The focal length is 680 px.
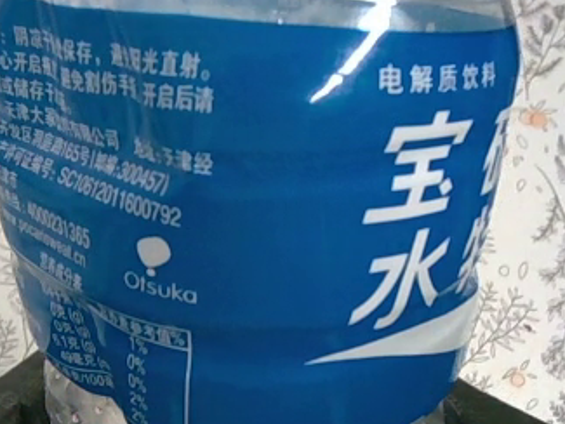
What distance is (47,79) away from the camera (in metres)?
0.063

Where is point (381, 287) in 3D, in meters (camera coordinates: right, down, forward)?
(0.010, 0.007, 0.067)

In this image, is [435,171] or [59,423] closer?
[435,171]

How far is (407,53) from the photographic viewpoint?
0.060 m

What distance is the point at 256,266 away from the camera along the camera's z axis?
0.203ft

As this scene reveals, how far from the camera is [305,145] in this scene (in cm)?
5.9

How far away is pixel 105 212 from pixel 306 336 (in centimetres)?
2.3

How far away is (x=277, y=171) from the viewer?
0.194ft

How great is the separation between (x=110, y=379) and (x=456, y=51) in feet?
0.158

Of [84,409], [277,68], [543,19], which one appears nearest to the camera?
[277,68]

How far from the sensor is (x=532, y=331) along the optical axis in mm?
382

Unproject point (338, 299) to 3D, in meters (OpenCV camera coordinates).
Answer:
(0.005, 0.008, 0.065)

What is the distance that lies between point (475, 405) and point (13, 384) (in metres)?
0.071

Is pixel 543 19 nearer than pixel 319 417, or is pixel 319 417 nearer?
pixel 319 417

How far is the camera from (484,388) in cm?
36.3

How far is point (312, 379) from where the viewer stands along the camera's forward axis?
6.8cm

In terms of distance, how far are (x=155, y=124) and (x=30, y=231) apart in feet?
0.072

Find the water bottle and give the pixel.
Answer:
(239, 186)
